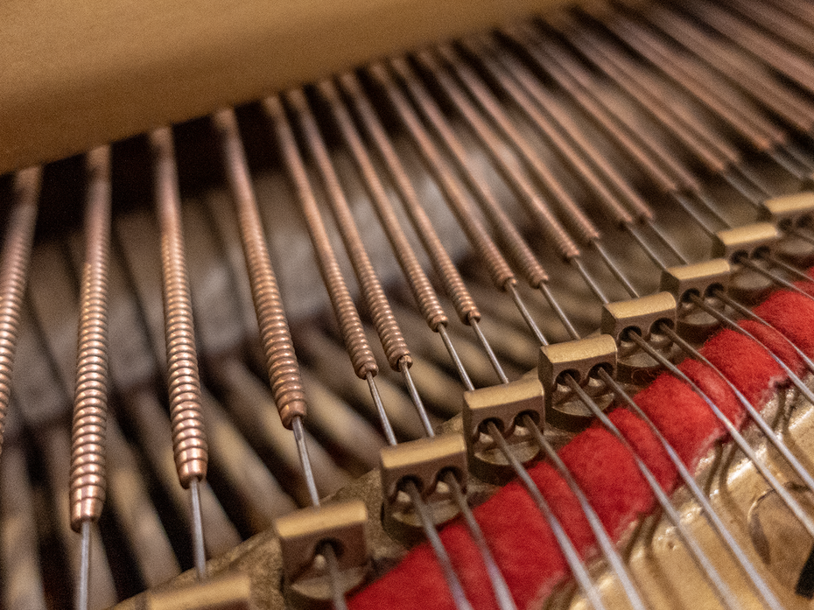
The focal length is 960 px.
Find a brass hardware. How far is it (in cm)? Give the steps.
Position in the image: (310, 546)
Edges: (294, 605), (350, 500)
Size in the image = sqrt((350 - 294)^2 + (605 - 500)^2) = 119 px
True size ≈ 1.7 cm
Depth = focal length * true size / size in the image = 960 * 1.7 / 119 = 13.7 cm
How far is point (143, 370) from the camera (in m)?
0.199
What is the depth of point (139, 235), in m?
0.215
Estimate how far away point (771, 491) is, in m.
0.154
